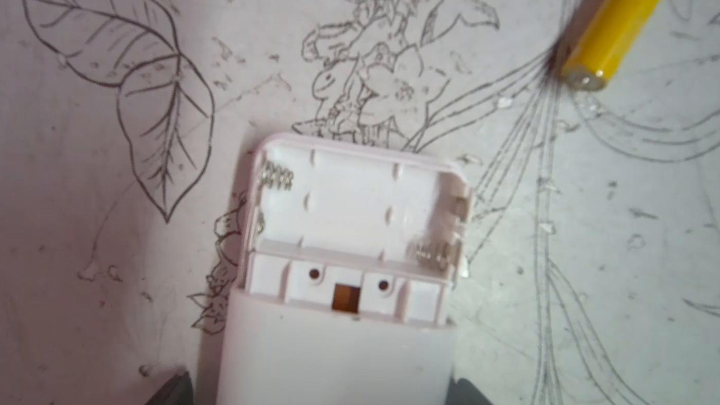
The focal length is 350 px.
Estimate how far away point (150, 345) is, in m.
0.097
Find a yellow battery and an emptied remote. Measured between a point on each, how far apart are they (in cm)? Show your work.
Yellow battery: pixel (630, 0), depth ≈ 8.0 cm
Emptied remote: pixel (340, 354), depth ≈ 7.8 cm
Difference across the image ≈ 10.1 cm
Depth difference = 8.0 - 7.8 = 0.2 cm
Total distance = √(difference across the image² + depth difference²) = √(10.1² + 0.2²) = 10.1 cm
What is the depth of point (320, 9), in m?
0.090
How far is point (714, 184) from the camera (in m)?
0.091
